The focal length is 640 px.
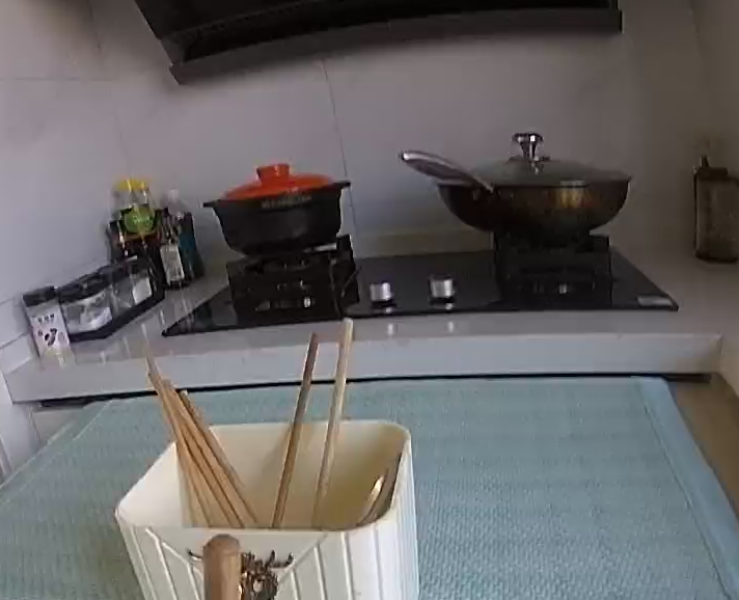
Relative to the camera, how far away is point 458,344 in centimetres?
76.1

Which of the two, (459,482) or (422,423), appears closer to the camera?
(459,482)

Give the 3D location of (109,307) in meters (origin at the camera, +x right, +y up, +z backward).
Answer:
(-0.439, -0.002, -1.033)

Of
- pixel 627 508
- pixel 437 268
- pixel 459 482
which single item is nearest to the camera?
pixel 627 508

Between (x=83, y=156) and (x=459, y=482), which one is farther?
(x=83, y=156)

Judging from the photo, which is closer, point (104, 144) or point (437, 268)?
point (437, 268)

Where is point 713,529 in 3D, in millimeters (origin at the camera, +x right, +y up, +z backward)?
(291, -159, -445)

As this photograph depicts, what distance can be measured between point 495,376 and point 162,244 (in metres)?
0.795

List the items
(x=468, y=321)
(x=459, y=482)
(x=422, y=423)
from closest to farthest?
(x=459, y=482) → (x=422, y=423) → (x=468, y=321)

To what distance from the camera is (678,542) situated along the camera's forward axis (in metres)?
0.436

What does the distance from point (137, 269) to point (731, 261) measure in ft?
3.680

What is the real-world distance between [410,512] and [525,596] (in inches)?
4.83

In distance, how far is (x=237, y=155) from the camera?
1328mm

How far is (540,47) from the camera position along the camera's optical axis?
1.187 metres

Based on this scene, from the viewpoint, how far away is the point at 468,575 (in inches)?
16.82

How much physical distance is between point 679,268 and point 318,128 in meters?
0.739

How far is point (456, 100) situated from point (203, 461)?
3.373ft

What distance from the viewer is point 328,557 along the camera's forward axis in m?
0.293

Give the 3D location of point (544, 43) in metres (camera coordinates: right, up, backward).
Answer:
(0.367, 0.527, -1.182)

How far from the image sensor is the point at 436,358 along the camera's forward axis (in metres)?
0.768

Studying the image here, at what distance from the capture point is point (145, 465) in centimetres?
64.8

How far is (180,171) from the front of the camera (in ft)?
4.428

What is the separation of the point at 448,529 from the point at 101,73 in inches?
49.12
